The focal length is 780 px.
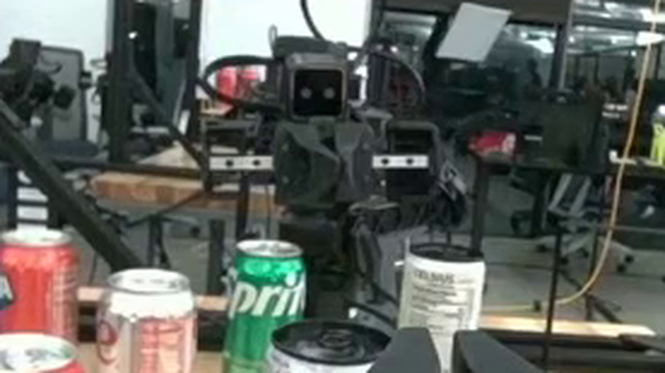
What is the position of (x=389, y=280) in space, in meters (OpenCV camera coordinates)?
(0.057, 0.093, 0.761)

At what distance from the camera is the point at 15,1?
3.56 metres

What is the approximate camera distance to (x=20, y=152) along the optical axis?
2.646 ft

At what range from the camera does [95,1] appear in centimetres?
352.2

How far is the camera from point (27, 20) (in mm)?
3560

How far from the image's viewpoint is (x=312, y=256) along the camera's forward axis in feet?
2.48

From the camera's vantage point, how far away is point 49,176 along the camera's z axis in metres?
0.81

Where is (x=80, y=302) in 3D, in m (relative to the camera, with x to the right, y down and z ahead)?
(-0.245, 0.115, 0.777)

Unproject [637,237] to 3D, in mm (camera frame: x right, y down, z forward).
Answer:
(1777, 294, 4400)

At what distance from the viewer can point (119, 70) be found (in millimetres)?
3026

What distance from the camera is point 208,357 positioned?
0.79m

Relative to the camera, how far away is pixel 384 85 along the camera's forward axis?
2.205ft
